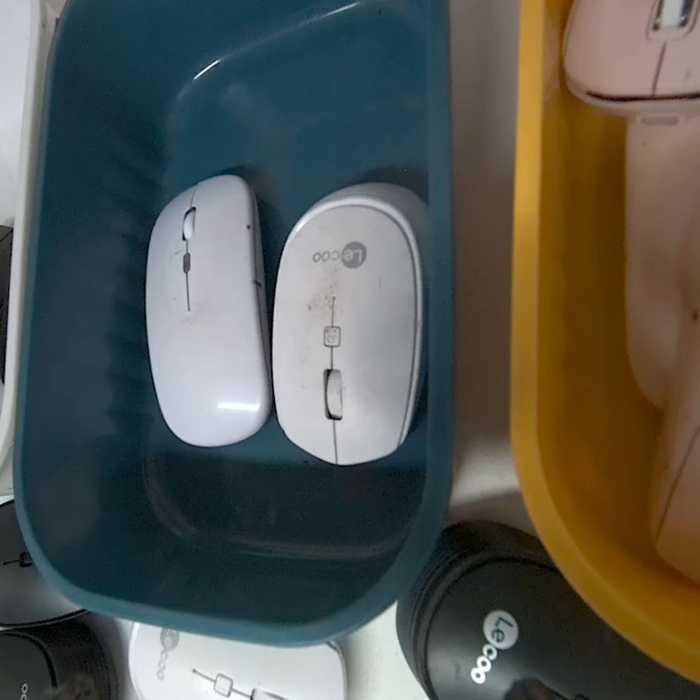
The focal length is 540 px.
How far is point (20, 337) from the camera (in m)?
0.211
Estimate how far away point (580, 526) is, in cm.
12.4
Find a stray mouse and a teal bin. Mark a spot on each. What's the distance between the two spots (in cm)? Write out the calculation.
Stray mouse: at (207, 342), depth ≈ 21.8 cm
Teal bin: at (250, 55), depth ≈ 25.1 cm
Gap across the image ≈ 13.0 cm
Depth gap = 25.1 − 21.8 = 3.3 cm
Total distance = √(gap across the image² + depth gap²) = √(13.0² + 3.3²) = 13.4 cm
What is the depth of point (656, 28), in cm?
13.6
